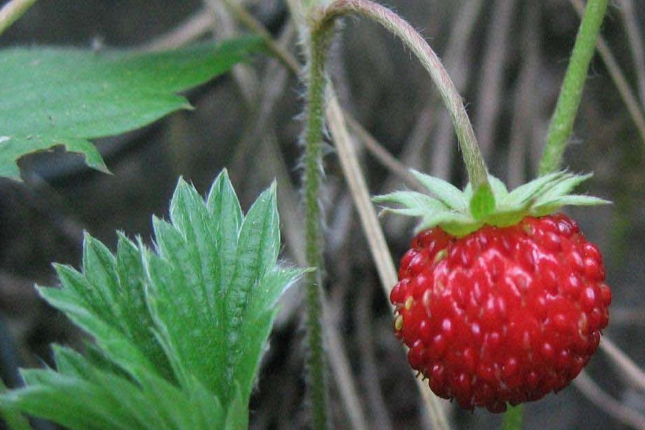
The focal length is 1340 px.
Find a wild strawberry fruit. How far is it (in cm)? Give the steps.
Position in the image: (499, 292)
Endpoints: (492, 179), (503, 410)
Size in the image = √((503 − 492)² + (410 − 179)²) = 231 px
Actual size ≈ 1.4 cm
Distance = focal length × actual size / size in the image = 1340 × 1.4 / 231 = 8.1 cm
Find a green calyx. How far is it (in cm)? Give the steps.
Position in the image: (485, 203)
Endpoints: (377, 203), (607, 200)
Size in the image = √((607 − 377)² + (203 − 200)²) = 230 px
Actual size ≈ 1.5 cm
Distance = focal length × actual size / size in the image = 1340 × 1.5 / 230 = 8.7 cm
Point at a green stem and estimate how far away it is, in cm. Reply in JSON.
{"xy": [316, 301], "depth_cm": 10.2}
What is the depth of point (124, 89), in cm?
10.4
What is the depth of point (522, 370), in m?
0.082
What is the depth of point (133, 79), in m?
0.105
